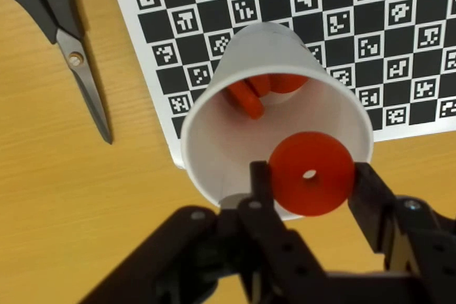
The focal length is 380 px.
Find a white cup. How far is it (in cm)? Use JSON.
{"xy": [229, 140], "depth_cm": 24.0}
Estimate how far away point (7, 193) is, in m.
0.367
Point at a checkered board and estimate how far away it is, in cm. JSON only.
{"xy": [431, 22], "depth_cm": 25.5}
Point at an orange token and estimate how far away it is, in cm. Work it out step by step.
Pixel: (310, 162)
Opposite edges: (307, 131), (317, 215)
Span in pixels = √((317 - 307)² + (215 - 131)²) = 85 px
True span ≈ 3.7 cm
Depth = focal length × true span / span in pixels = 380 × 3.7 / 85 = 16.5 cm
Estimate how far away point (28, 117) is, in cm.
31.3
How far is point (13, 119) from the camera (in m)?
0.315
